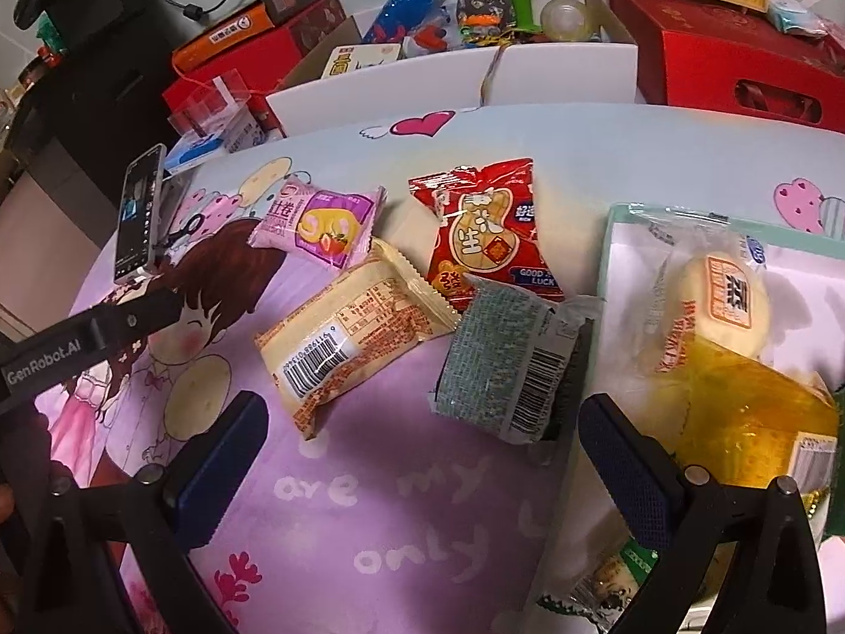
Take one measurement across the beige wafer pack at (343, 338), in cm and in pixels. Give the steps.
True size ~ 9.0 cm
Endpoints: (278, 389), (422, 279)
Size in pixels = sqrt((422 - 278)**2 + (389 - 279)**2) = 181 px
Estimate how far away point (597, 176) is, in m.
0.227
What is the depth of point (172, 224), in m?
0.359
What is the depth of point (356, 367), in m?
0.177
